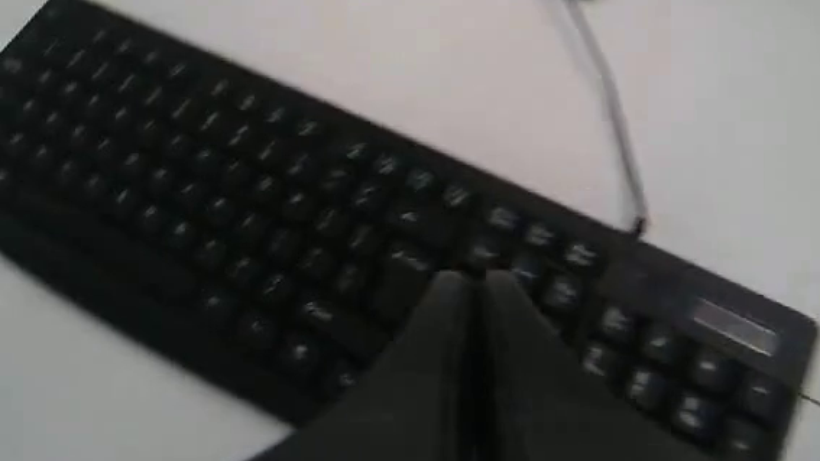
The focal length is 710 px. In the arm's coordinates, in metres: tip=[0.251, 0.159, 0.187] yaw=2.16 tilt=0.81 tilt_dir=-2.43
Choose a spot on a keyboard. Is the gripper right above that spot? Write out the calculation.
Keyboard: pixel (252, 230)
Going straight down, the gripper lands at: (511, 444)
Offset right in the image ~ -0.121 m
Offset up in the image ~ 0.091 m
Image right, in the arm's axes = (cos(yaw), sin(yaw)) = (cos(2.16), sin(2.16)) = (-0.556, 0.831)
Image up, in the arm's axes = (-sin(yaw), cos(yaw)) = (-0.831, -0.556)
Move = offset right * image right + offset up * image up = -0.121 * (-0.556, 0.831) + 0.091 * (-0.831, -0.556) = (-0.008, -0.151) m
Target = tip + move = (0.251, 0.159) + (-0.008, -0.151) = (0.243, 0.008) m
Length of the move = sqrt((-0.008)**2 + (-0.151)**2) = 0.151 m
Lined up (within 0.02 m)? 0.151 >= 0.02, so no
